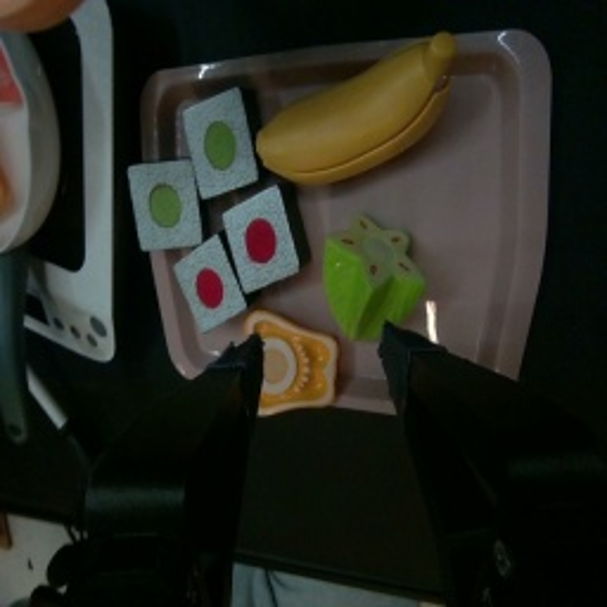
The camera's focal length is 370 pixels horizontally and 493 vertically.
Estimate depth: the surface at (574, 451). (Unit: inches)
2.8 inches
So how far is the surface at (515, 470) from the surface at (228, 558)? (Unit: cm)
7.4 centimetres
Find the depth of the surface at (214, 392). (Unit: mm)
99 millimetres
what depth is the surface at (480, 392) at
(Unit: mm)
90 millimetres
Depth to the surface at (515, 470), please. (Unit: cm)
7.0 centimetres
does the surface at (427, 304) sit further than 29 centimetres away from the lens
Nope
